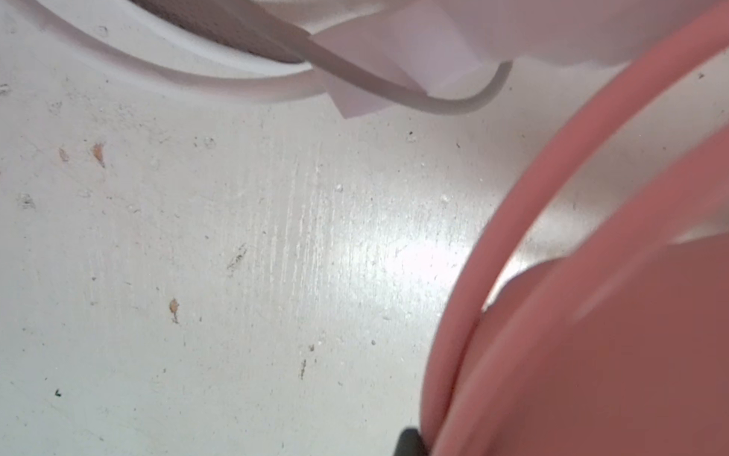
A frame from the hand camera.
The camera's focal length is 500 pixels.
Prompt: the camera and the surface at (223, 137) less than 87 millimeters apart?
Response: no

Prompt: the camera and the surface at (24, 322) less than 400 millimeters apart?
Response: yes

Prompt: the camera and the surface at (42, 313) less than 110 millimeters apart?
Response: no

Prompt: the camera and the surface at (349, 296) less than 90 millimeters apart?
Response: no

